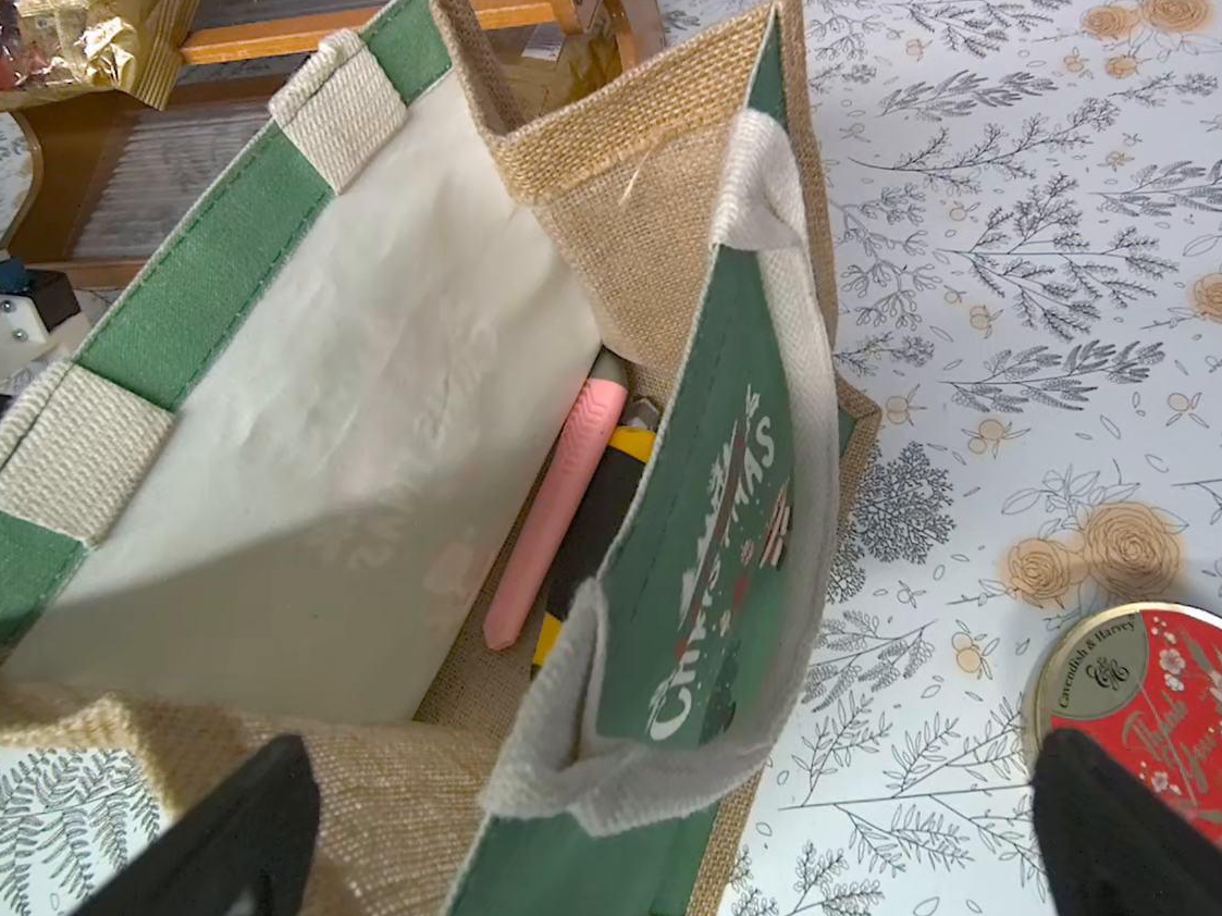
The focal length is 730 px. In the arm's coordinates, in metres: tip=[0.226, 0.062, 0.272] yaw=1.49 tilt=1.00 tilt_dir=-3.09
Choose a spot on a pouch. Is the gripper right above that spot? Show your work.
Pouch: at (292, 433)
Spot straight below the gripper: (789, 799)
Error right in the image ~ -0.156 m
Error up in the image ~ 0.102 m
Image right, in the arm's axes = (cos(yaw), sin(yaw)) = (cos(1.49), sin(1.49)) = (0.081, 0.997)
Image up, in the arm's axes = (-sin(yaw), cos(yaw)) = (-0.997, 0.081)
Move = error right * image right + error up * image up = -0.156 * (0.081, 0.997) + 0.102 * (-0.997, 0.081) = (-0.114, -0.147) m
Target = tip + move = (0.226, 0.062) + (-0.114, -0.147) = (0.112, -0.085) m
Distance to move = sqrt((-0.114)**2 + (-0.147)**2) = 0.186 m
Lined up (within 0.02 m)? 0.186 >= 0.02, so no
